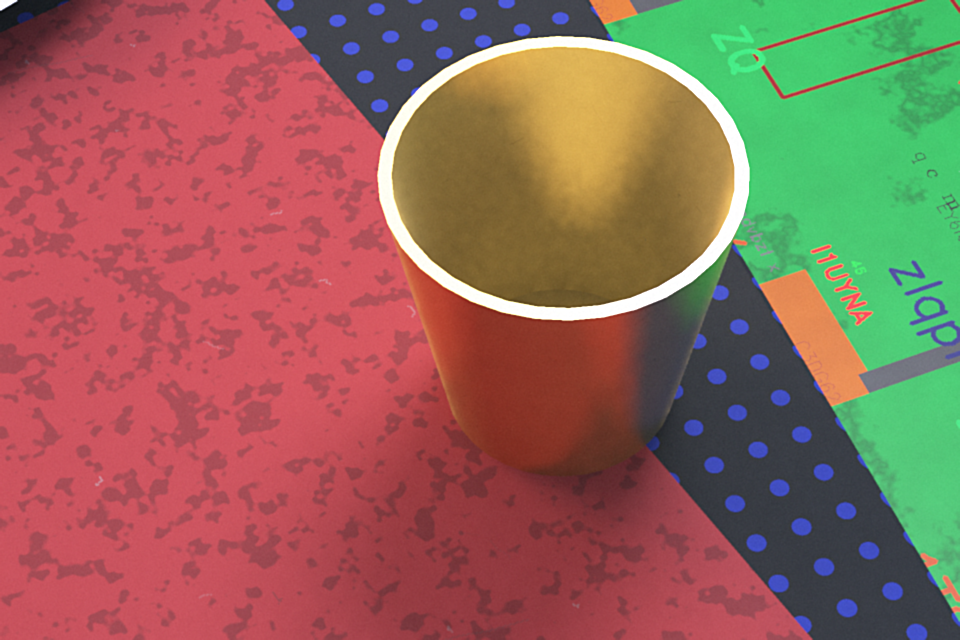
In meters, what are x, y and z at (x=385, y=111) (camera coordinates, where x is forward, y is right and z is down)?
(0.640, -0.028, -0.062)

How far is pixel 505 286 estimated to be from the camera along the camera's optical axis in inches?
23.14

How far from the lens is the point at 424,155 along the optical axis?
1.755 ft

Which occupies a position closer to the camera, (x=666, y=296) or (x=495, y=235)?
(x=666, y=296)

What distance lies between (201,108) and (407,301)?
0.315 ft

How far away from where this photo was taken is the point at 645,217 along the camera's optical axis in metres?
0.564

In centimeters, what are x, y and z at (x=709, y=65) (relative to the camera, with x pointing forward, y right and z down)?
(162.8, 17.3, -19.1)

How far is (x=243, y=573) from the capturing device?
1.795 feet

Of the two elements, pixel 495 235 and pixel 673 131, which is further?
pixel 495 235

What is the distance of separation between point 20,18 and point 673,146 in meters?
0.233

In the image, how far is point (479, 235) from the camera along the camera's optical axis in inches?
22.43

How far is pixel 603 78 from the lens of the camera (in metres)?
0.541

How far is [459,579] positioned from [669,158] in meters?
0.118

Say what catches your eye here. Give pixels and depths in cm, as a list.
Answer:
- cup (562, 226): 57.7 cm

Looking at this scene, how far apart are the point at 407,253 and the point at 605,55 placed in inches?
3.10

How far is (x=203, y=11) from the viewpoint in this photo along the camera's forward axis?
2.185 ft

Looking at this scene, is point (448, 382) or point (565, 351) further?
point (448, 382)

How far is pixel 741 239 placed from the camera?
5.013 feet
